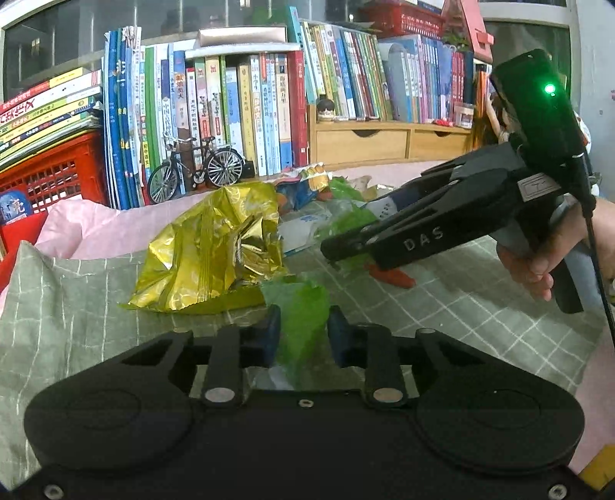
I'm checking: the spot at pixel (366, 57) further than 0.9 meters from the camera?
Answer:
Nope.
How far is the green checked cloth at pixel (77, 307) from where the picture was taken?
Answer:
Estimated at 0.180 meters.
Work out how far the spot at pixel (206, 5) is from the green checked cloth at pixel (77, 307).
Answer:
Somewhere around 0.737 meters.
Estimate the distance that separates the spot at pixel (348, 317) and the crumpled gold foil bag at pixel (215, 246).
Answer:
Best guess: 0.114 meters.
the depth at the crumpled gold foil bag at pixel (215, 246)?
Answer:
Looks like 0.219 meters.
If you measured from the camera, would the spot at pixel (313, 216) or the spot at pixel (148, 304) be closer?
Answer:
Going with the spot at pixel (148, 304).
